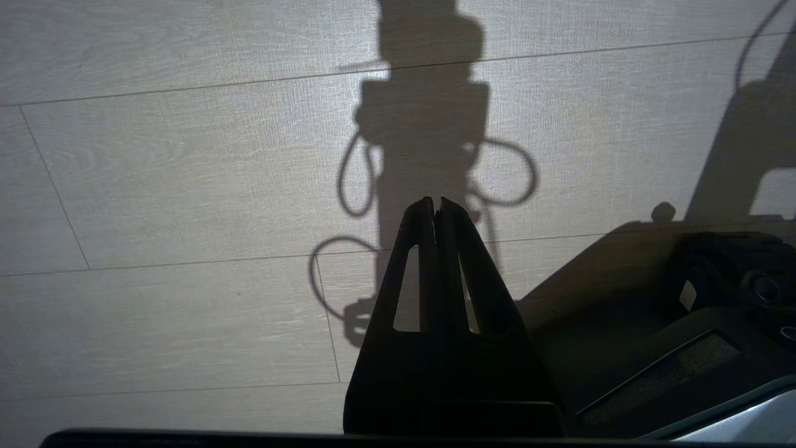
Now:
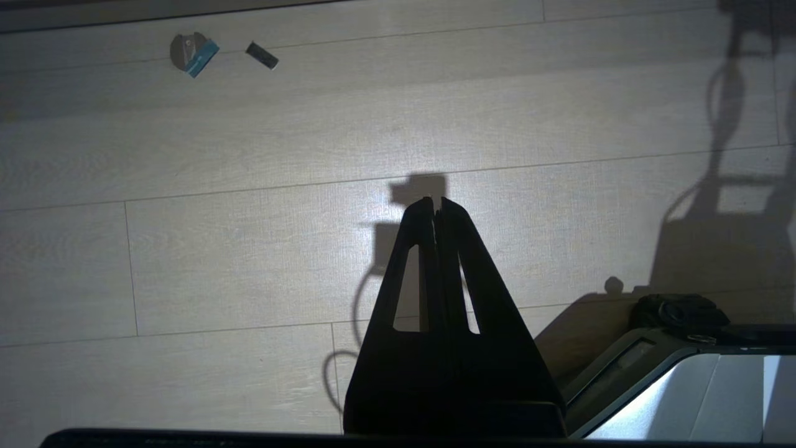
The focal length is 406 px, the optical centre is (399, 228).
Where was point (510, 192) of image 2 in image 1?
[550, 91]
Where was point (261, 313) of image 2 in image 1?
[230, 245]
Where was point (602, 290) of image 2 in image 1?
[647, 218]
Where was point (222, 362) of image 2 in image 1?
[195, 296]
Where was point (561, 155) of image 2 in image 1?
[630, 35]
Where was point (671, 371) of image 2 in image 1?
[765, 402]
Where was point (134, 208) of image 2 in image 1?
[36, 115]
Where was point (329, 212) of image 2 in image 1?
[302, 119]
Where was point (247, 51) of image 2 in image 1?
out of view
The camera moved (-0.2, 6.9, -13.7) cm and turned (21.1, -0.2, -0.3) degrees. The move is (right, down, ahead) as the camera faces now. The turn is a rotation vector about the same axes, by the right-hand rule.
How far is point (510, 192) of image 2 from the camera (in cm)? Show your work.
In image 1: (550, 91)
Lens distortion: small
With the camera's turn undone = (550, 91) rotated by (-21.1, 0.2, 0.3) degrees = (544, 246)
Parallax in y = 246 - 192 = 54 px
Pixels from centre = 246 - 228 = 18 px
Depth = (focal length · move down - pixels from centre · move ahead) / parallax = (406 · 6.9 - 18 · (-13.7)) / 54 = (2801.4 - (-246.6)) / 54 = 3048 / 54 = 56.4 cm
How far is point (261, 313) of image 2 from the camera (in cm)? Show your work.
In image 1: (230, 245)
Lens distortion: small
With the camera's turn undone = (230, 245) rotated by (-21.1, 0.2, 0.3) degrees = (216, 403)
Parallax in y = 403 - 313 = 90 px
Pixels from centre = 403 - 228 = 175 px
Depth = (focal length · move down - pixels from centre · move ahead) / parallax = (406 · 6.9 - 175 · (-13.7)) / 90 = (2801.4 - (-2397.5)) / 90 = 5198.9 / 90 = 57.8 cm
